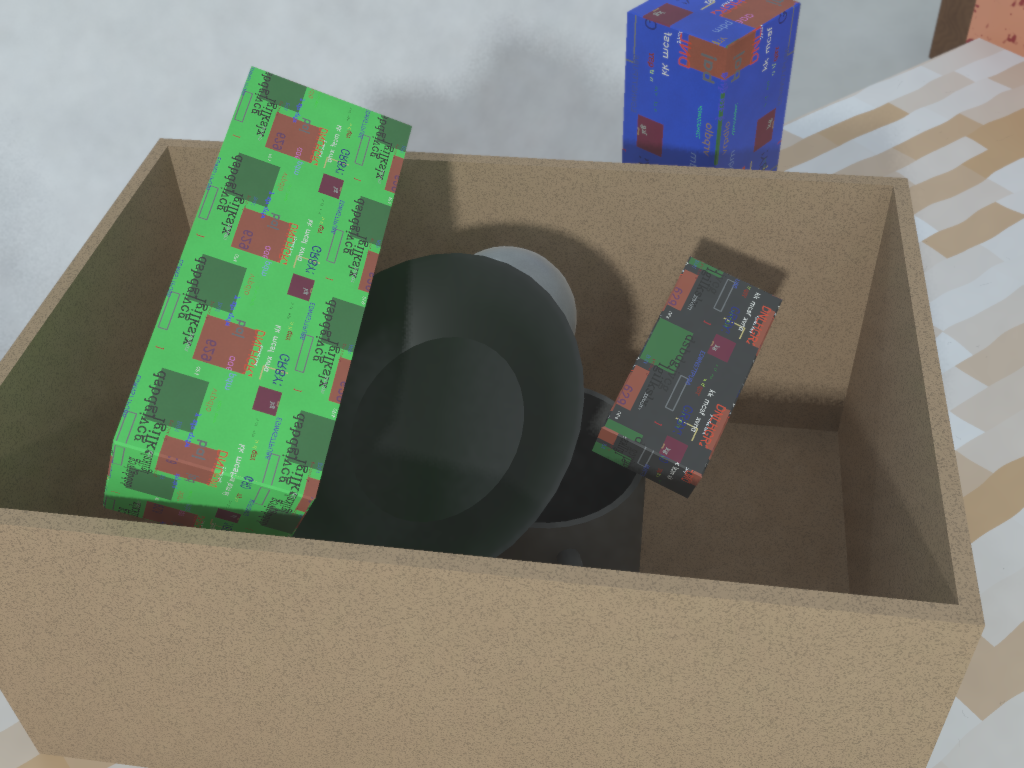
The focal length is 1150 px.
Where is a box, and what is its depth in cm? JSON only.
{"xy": [260, 316], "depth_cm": 43.3}
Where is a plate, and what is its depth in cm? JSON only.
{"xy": [451, 411], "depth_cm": 49.9}
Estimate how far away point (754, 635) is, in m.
0.388
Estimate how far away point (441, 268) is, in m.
0.510
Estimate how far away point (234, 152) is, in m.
0.461
